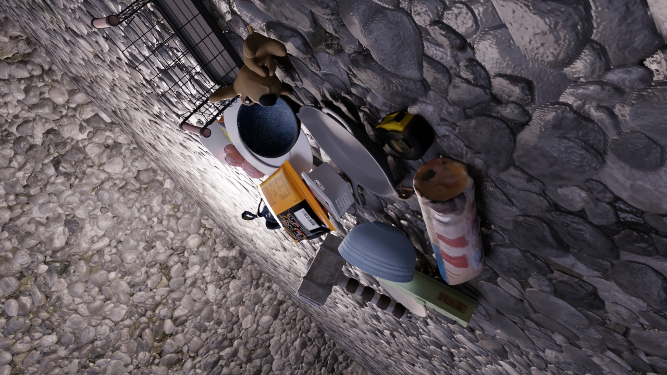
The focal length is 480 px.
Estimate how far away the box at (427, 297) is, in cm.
93.9
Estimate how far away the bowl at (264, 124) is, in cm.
82.8
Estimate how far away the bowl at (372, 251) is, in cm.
89.5
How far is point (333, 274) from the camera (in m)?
1.169
